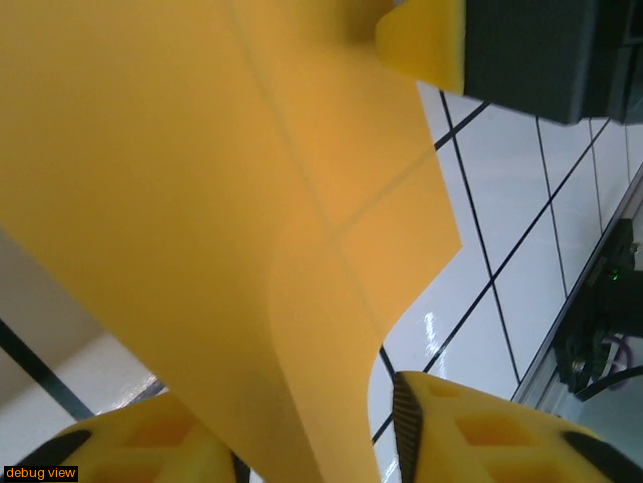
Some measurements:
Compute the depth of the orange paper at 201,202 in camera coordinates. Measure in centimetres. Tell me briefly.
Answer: Looks like 12.4 centimetres.
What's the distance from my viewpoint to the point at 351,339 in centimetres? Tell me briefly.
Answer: Estimated at 17.4 centimetres.
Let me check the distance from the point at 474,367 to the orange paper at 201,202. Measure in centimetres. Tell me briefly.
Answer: They're about 20.3 centimetres apart.
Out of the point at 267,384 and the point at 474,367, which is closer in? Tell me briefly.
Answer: It's the point at 267,384.
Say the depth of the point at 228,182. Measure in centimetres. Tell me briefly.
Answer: 12.9 centimetres.
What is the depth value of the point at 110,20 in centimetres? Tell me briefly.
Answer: Somewhere near 10.4 centimetres.
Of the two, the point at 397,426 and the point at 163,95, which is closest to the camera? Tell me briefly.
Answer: The point at 397,426 sits closer.
